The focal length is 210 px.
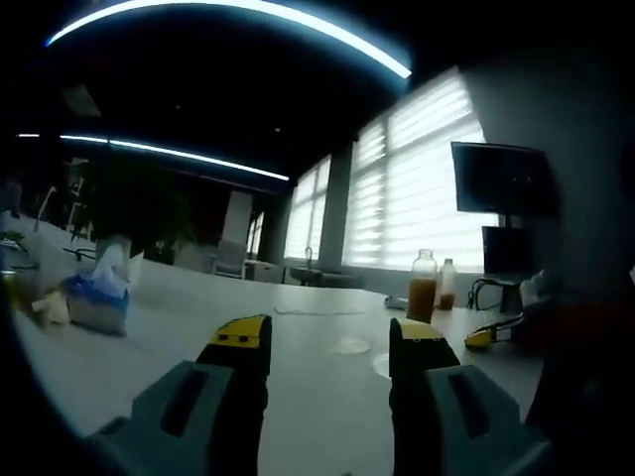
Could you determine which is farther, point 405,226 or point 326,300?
point 405,226

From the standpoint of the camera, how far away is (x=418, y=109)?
1.788 m

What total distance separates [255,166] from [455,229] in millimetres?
3854

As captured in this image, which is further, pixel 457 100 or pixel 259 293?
pixel 457 100

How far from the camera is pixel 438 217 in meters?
1.480

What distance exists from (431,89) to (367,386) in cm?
241.7

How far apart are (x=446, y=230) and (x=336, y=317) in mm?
1220

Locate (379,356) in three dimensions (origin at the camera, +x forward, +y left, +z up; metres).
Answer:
(0.316, -0.098, -0.229)

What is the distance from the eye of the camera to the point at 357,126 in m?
2.842

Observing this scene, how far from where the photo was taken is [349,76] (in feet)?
6.850

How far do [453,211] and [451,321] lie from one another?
1082 mm

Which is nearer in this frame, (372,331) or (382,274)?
(372,331)

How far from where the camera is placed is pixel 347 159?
2.894m

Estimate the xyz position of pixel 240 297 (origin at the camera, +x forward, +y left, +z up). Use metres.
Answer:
(0.670, 0.296, -0.245)

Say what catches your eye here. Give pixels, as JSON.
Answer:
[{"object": "tissue pack", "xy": [96, 302]}]

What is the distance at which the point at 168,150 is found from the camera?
3148 mm

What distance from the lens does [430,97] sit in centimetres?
164.3

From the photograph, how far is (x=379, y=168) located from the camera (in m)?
2.252
